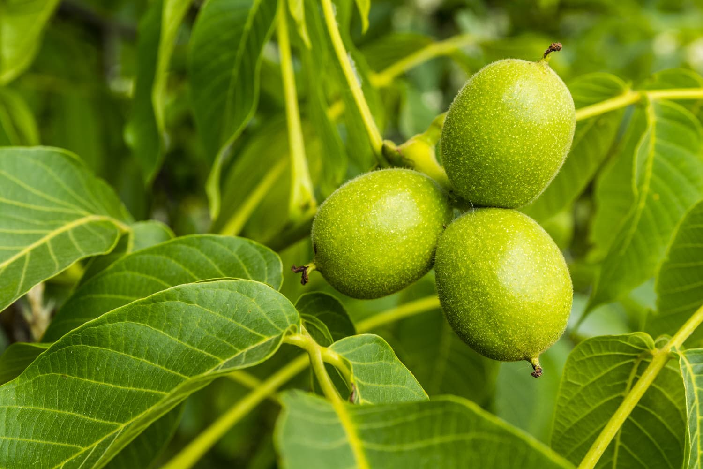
Estimate the distance between the camera and the green walnut leaf @ [165, 275]. The green walnut leaf @ [165, 275] appears at a camera distance of 256 mm.
Can you tell how much farther the camera is from the spot at [687, 246] than from the green walnut fruit @ [503, 284]? Compared with the green walnut fruit @ [503, 284], the spot at [687, 246] is farther from the lens by 38 mm.
Compute the depth of the spot at [196, 59] in camera coordinates. Measured from the camera, the spot at [196, 59] is 313 mm away.
Camera distance of the spot at [509, 376]? Along the camera's viewing axis, the spot at [509, 376] is 373 mm out.
What depth would a depth sensor at the camera report for the spot at [506, 392]? The depth of the spot at [506, 392] is 368 mm.
